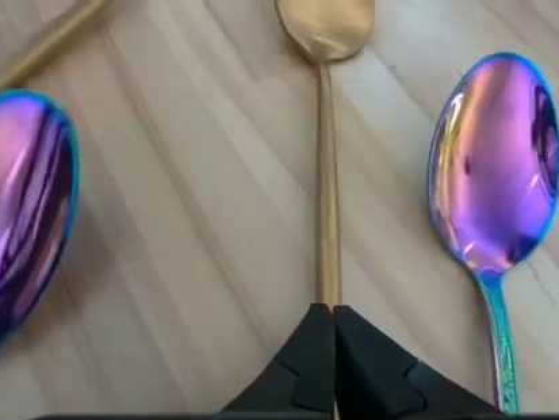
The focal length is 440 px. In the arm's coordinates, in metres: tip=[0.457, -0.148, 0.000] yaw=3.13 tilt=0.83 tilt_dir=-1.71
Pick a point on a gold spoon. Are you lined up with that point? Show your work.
Gold spoon: pixel (328, 25)
Spot straight below the gripper: (333, 327)
Error right in the image ≈ 0.000 m
Error up in the image ≈ 0.109 m
Image right, in the arm's axes = (cos(yaw), sin(yaw)) = (cos(3.13), sin(3.13)) = (-1.000, 0.012)
Image up, in the arm's axes = (-sin(yaw), cos(yaw)) = (-0.012, -1.000)
Move = error right × image right + error up × image up = 0.000 × (-1.000, 0.012) + 0.109 × (-0.012, -1.000) = (-0.001, -0.109) m
Goal = tip + move = (0.457, -0.148) + (-0.001, -0.109) = (0.456, -0.257) m
Length of the move = √((-0.001)² + (-0.109)²) = 0.109 m
Lined up (within 0.02 m)? 0.109 ≥ 0.02, so no
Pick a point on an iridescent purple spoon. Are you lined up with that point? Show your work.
Iridescent purple spoon: pixel (496, 156)
Spot straight below the gripper: (333, 327)
Error right in the image ≈ 0.044 m
Error up in the image ≈ 0.047 m
Image right, in the arm's axes = (cos(yaw), sin(yaw)) = (cos(3.13), sin(3.13)) = (-1.000, 0.012)
Image up, in the arm's axes = (-sin(yaw), cos(yaw)) = (-0.012, -1.000)
Move = error right × image right + error up × image up = 0.044 × (-1.000, 0.012) + 0.047 × (-0.012, -1.000) = (-0.045, -0.046) m
Goal = tip + move = (0.457, -0.148) + (-0.045, -0.046) = (0.412, -0.194) m
Length of the move = √((-0.045)² + (-0.046)²) = 0.064 m
Lined up (within 0.02 m)? 0.064 ≥ 0.02, so no
